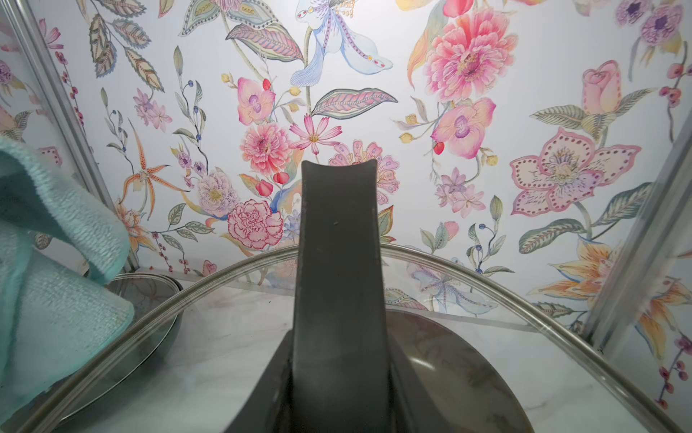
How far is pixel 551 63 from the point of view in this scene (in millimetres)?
368

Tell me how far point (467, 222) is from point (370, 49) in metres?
0.36

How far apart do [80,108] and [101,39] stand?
181mm

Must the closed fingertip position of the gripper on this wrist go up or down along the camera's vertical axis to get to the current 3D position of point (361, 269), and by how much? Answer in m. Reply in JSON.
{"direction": "up", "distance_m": 0.030}

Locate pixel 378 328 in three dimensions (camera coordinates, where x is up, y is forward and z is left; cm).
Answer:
(-3.6, 7.7, -1.3)

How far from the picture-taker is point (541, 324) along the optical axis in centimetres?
14.7

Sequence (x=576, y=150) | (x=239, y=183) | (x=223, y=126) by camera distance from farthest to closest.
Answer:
(x=239, y=183)
(x=223, y=126)
(x=576, y=150)

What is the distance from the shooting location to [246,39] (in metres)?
0.45

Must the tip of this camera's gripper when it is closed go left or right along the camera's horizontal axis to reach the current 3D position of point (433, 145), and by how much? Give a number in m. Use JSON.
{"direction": "right", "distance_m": 0.178}

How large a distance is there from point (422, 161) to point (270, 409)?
0.47 metres

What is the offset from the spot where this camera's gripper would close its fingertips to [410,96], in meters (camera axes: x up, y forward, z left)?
(0.235, 0.336, -0.128)

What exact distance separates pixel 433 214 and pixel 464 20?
31.3 centimetres

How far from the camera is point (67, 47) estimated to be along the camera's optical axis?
53.3 centimetres

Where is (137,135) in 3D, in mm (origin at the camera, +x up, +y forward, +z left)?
(162, 582, 485)

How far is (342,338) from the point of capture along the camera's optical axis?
7.6cm

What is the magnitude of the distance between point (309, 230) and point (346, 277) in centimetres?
2.3

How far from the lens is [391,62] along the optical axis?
417 millimetres

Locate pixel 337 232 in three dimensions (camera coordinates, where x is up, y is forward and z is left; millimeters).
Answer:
(-9, 95, 0)

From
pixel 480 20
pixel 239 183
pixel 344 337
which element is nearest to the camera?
pixel 344 337

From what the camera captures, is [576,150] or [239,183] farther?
[239,183]

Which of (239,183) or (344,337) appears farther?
(239,183)

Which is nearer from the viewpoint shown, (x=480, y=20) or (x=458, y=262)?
(x=480, y=20)

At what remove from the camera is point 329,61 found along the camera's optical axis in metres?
0.44

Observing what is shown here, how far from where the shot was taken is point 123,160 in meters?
0.62

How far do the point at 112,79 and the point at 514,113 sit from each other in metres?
0.82

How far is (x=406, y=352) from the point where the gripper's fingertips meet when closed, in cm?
37.3

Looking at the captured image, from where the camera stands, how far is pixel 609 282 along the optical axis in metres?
0.46
